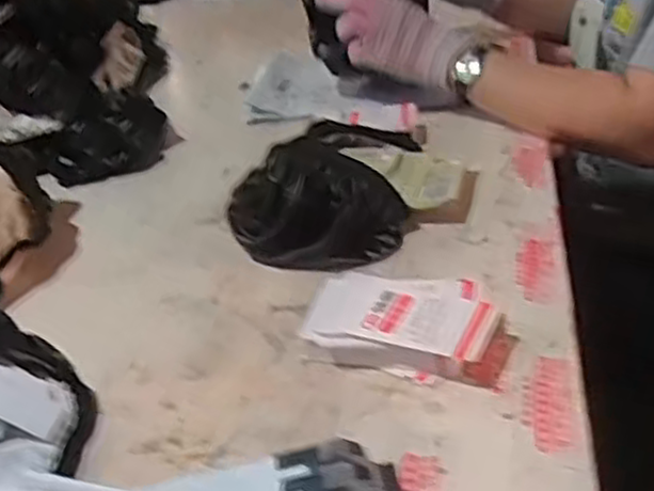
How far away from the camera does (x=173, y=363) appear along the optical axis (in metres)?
0.540

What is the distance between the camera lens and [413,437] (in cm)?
44.9

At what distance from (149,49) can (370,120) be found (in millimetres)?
433

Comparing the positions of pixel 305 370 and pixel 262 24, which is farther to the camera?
pixel 262 24

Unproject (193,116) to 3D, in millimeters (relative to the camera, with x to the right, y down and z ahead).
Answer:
(-159, -153, 940)

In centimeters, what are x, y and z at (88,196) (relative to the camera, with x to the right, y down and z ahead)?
(-24.2, -4.9, 79.7)

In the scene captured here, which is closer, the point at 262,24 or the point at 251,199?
the point at 251,199

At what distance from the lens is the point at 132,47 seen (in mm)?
1055

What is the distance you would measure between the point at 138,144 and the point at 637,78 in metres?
0.494

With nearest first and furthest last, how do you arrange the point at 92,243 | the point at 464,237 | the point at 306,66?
1. the point at 464,237
2. the point at 92,243
3. the point at 306,66

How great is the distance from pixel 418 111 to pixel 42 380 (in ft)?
1.644

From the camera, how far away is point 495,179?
71.0 centimetres

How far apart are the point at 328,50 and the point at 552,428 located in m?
0.567

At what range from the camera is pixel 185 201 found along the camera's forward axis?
763 millimetres

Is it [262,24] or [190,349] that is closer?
[190,349]

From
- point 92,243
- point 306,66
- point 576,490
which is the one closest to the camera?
point 576,490

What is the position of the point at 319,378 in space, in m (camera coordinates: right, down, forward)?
(-0.005, 0.087, 0.509)

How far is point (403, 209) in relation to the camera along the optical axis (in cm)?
64.4

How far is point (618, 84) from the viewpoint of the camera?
28.43 inches

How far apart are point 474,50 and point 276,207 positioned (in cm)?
28.8

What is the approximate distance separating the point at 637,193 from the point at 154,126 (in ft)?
1.757

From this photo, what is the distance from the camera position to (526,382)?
0.478 meters

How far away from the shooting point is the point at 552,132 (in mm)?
756
